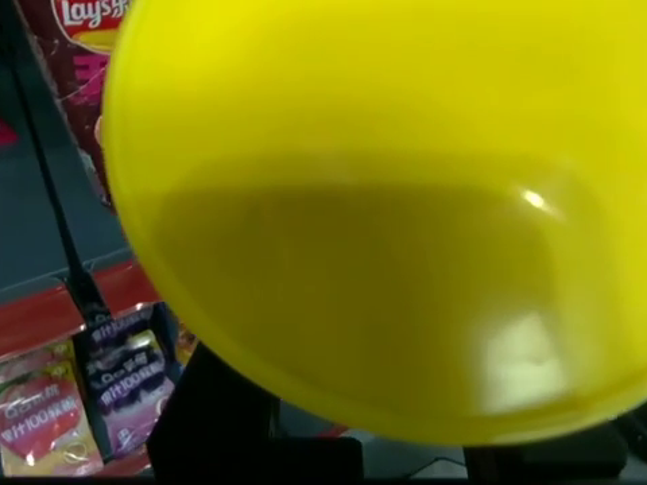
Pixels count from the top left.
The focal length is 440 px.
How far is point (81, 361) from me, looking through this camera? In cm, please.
That's 67.4 cm.
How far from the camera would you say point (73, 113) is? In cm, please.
26.7 cm.
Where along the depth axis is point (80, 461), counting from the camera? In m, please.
Depth: 0.595 m.
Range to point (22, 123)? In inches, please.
Around 15.7 in.
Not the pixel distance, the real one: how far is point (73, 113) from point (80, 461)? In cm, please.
roughly 53.5 cm
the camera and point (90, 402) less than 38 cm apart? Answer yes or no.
No.
